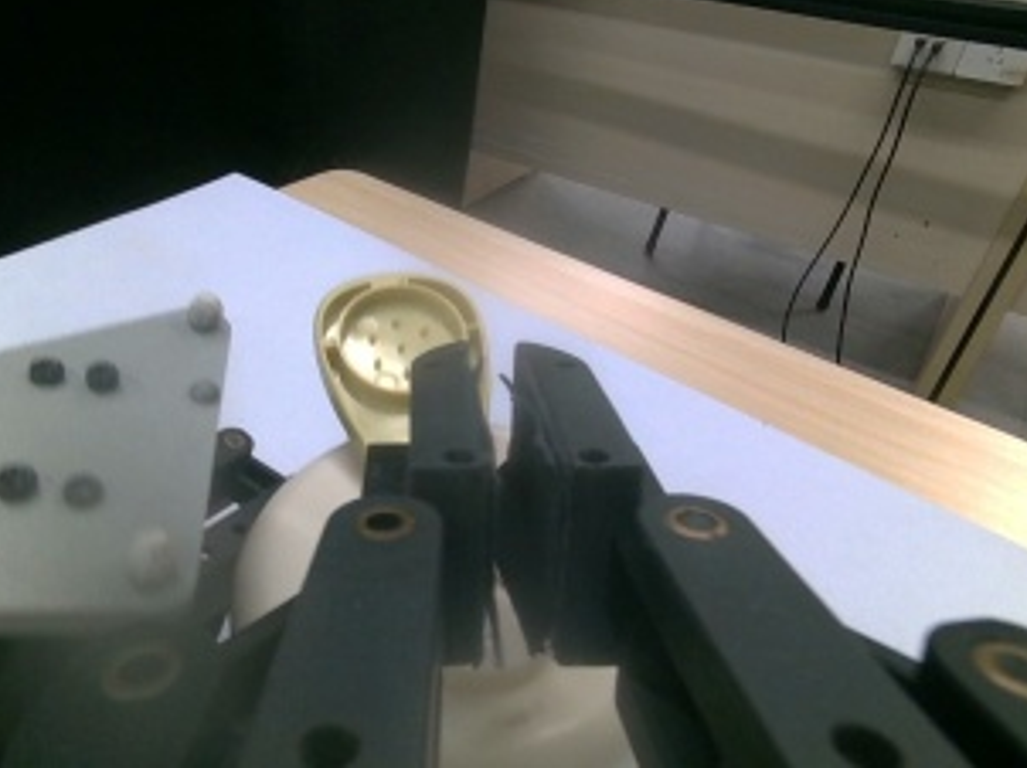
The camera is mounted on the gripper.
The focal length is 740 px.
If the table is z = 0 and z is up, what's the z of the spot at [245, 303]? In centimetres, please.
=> roughly 0 centimeters
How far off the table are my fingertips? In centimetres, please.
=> roughly 14 centimeters
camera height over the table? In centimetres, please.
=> roughly 21 centimeters
